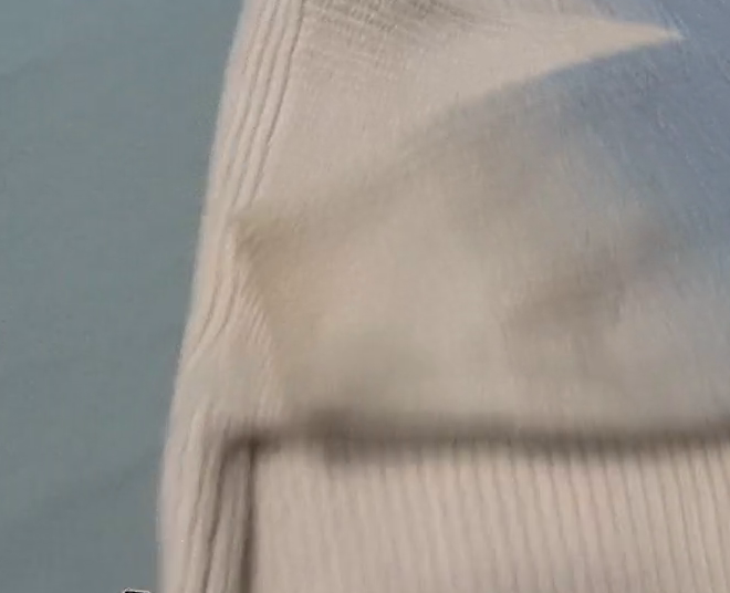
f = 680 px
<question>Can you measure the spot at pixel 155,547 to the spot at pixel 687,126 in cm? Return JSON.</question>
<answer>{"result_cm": 28.0}</answer>
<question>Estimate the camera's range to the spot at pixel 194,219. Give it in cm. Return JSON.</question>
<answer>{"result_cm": 30.4}</answer>
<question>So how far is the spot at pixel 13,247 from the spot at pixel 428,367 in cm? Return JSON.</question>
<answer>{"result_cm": 22.2}</answer>
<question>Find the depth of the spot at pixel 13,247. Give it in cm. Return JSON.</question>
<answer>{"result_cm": 31.7}</answer>
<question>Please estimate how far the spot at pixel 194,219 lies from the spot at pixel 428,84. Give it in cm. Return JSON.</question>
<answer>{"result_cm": 12.0}</answer>
